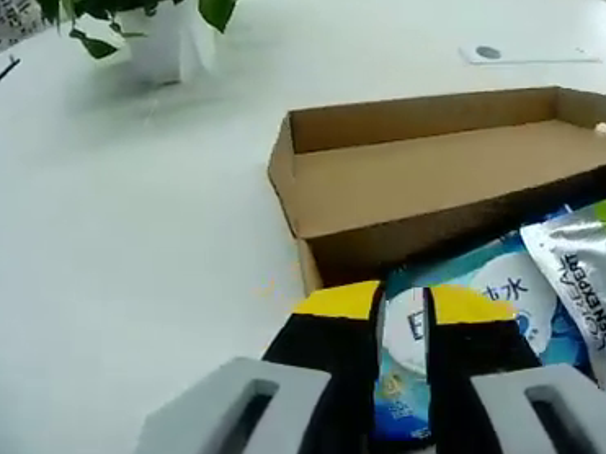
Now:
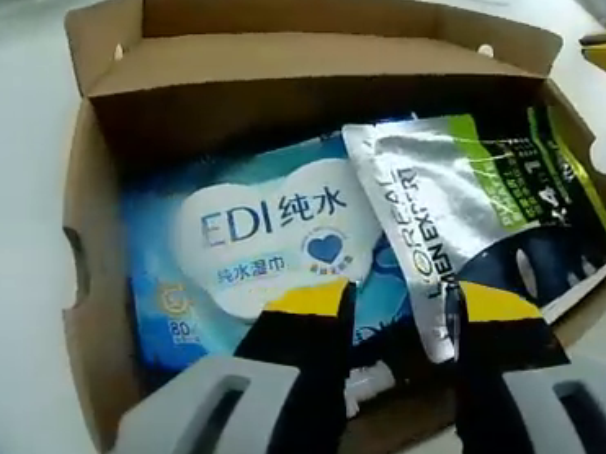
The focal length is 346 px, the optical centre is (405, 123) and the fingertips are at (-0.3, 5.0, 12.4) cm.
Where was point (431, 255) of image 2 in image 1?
[596, 318]
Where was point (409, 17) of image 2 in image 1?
[529, 105]
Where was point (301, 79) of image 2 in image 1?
[482, 201]
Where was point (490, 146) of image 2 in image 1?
out of view
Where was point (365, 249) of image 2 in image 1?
[546, 321]
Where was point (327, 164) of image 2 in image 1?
[507, 258]
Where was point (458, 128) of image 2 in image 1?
[602, 212]
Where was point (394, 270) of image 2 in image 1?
[567, 334]
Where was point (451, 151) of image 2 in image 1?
[600, 233]
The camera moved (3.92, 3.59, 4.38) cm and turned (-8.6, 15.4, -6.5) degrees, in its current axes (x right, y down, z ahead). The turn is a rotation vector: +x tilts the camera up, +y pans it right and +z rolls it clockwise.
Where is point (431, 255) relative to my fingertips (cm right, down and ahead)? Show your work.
Same point in image 1: (596, 318)
Lens distortion: too large to triangulate
Estimated depth ≈ 13.9 cm
Right of the camera ≈ 1.1 cm
Down from the camera ≈ 5.6 cm
Offset = (right, down, depth) - fingertips = (1.1, 5.6, 13.9) - (-0.3, 5.0, 12.4) = (1.4, 0.6, 1.5) cm
Between the fingers? maybe
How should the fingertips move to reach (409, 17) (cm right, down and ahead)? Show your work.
Same point in image 1: (529, 105)
Lens distortion: too large to triangulate
Estimated depth ≈ 33.7 cm
Right of the camera ≈ 0.4 cm
Down from the camera ≈ -10.8 cm
Offset = (right, down, depth) - fingertips = (0.4, -10.8, 33.7) - (-0.3, 5.0, 12.4) = (0.7, -15.8, 21.3) cm
Between the fingers? no
